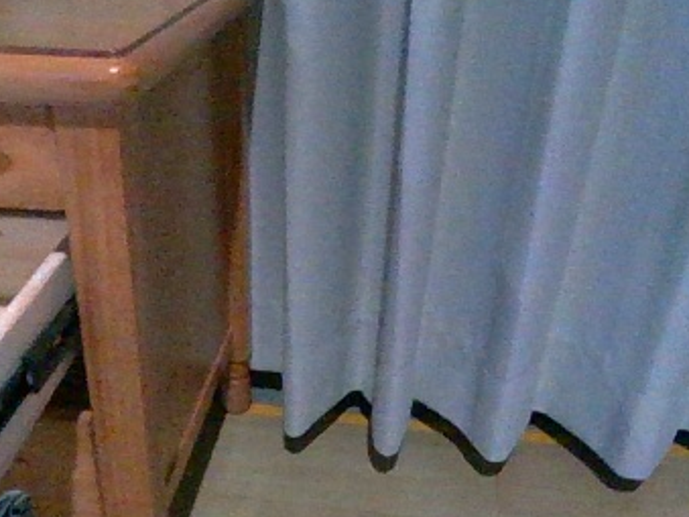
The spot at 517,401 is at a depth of 882 millimetres.
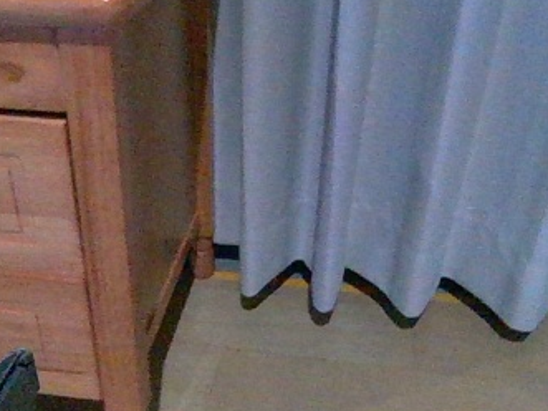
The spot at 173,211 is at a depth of 717 millimetres.
